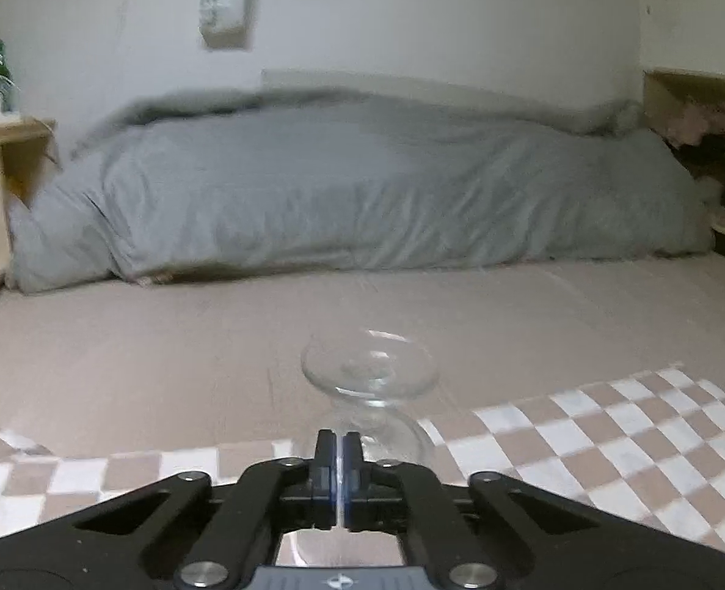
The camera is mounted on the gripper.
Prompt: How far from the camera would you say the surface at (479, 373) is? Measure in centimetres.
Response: From the lens, the surface at (479, 373) is about 56.4cm away.

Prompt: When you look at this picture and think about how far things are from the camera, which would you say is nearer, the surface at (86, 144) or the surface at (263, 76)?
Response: Between the surface at (86, 144) and the surface at (263, 76), the lens is nearest to the surface at (86, 144).

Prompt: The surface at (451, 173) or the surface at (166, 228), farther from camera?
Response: Between the surface at (451, 173) and the surface at (166, 228), the more distant from the lens is the surface at (451, 173).

